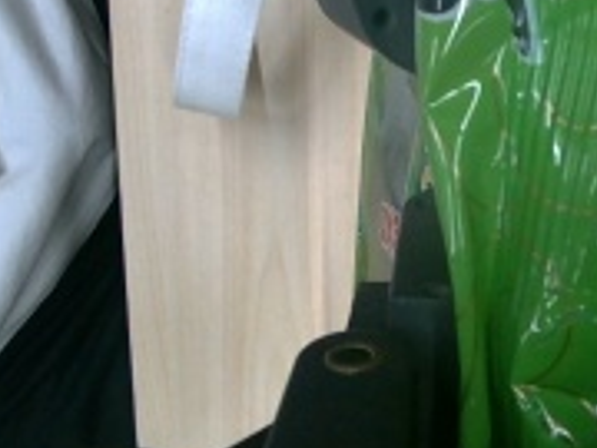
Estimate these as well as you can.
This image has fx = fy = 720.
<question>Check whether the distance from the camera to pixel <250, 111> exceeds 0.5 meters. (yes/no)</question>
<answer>no</answer>
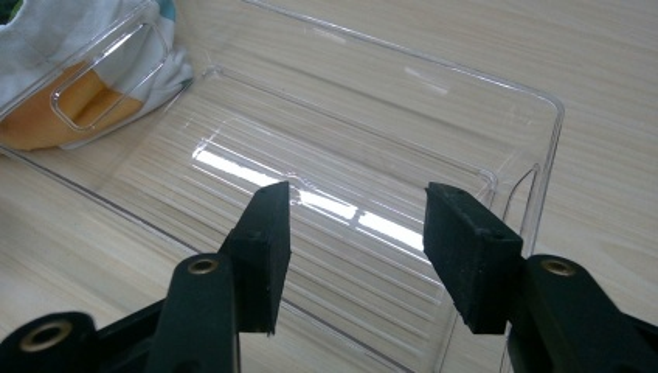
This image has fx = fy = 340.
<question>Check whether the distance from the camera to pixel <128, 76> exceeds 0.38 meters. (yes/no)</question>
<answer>no</answer>
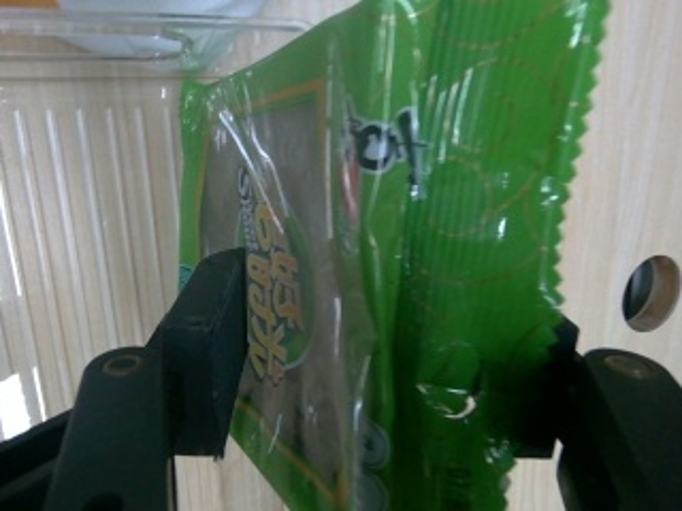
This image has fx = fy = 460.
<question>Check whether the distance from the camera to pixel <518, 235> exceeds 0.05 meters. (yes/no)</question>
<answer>yes</answer>
